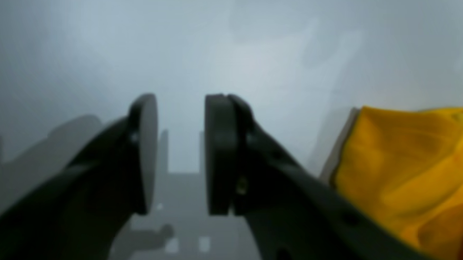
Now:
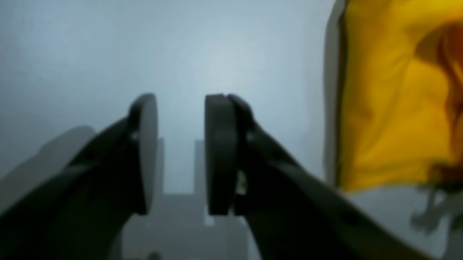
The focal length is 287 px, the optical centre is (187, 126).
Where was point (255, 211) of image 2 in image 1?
on the gripper
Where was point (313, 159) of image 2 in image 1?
hidden
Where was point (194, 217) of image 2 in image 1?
hidden
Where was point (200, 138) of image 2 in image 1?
hidden
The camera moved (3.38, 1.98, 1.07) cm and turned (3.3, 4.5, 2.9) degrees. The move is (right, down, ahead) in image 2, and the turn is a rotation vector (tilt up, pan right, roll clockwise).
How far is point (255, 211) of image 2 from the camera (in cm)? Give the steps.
Match in image 1: it moves with the camera, so can't triangulate
Depth by eye: about 9.2 cm
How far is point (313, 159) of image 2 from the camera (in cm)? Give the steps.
Match in image 1: hidden, so can't triangulate
Depth by eye: about 20.3 cm
